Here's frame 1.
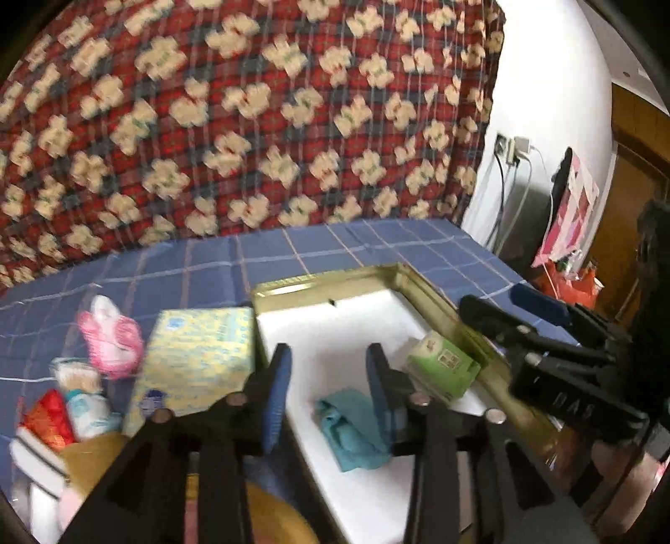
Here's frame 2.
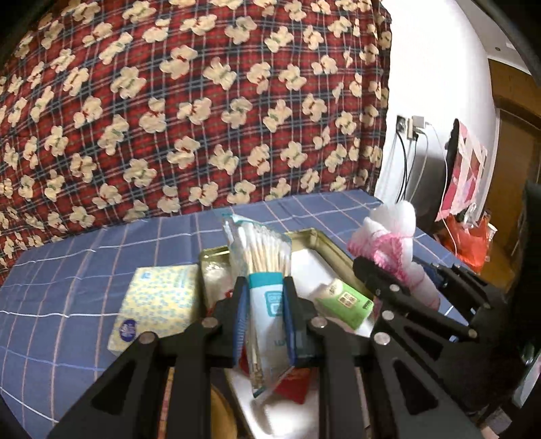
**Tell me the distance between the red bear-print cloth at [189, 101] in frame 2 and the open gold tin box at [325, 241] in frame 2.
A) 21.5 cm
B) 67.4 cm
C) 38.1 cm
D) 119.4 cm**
C

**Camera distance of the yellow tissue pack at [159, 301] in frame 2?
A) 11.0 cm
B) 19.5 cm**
B

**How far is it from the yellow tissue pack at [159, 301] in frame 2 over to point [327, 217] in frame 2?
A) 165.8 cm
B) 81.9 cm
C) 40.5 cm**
C

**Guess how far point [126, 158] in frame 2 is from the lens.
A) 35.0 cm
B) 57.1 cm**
A

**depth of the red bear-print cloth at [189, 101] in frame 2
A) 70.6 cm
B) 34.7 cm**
B

